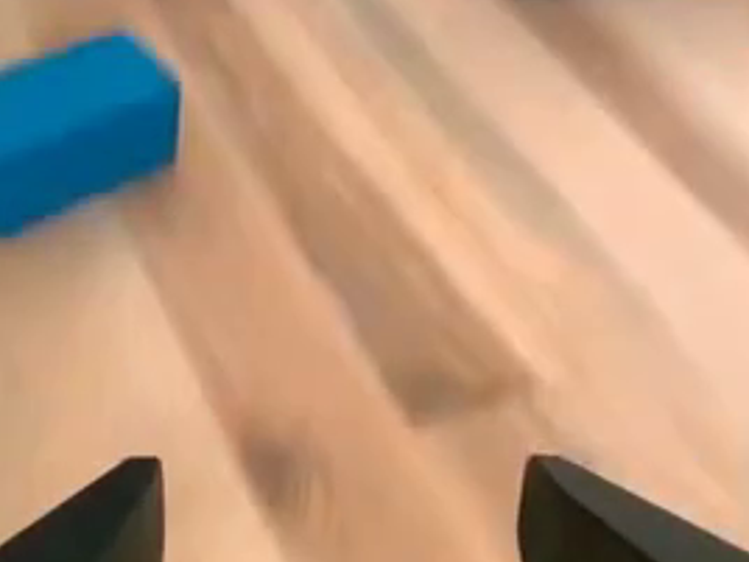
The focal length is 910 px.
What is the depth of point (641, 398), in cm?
23.6
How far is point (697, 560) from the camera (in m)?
0.077
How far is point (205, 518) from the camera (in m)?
0.201
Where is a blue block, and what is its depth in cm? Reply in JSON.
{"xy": [57, 127], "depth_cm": 23.0}
